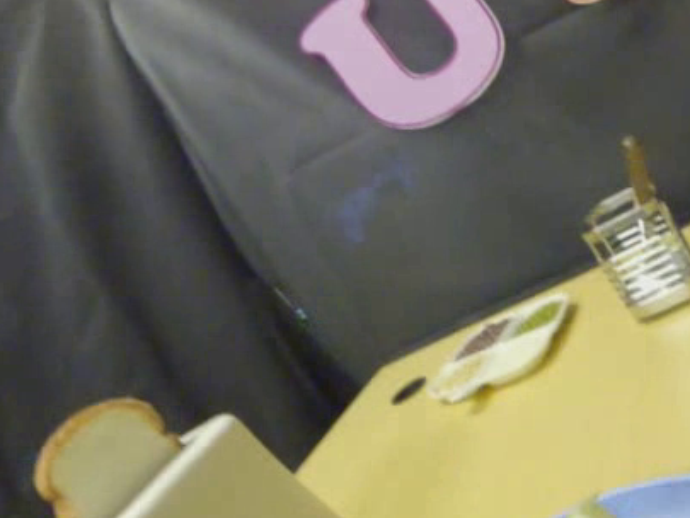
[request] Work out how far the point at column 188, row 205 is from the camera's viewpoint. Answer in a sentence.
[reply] From the viewpoint of this photo, the point at column 188, row 205 is 1.051 meters away.
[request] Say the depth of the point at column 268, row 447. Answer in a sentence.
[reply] The point at column 268, row 447 has a depth from the camera of 0.887 meters.
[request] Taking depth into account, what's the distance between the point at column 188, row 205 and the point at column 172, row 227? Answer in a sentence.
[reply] Measured point to point, the point at column 188, row 205 and the point at column 172, row 227 are 0.069 meters apart.
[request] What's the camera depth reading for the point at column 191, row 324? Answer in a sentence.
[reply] The z-distance from the camera to the point at column 191, row 324 is 0.931 meters.
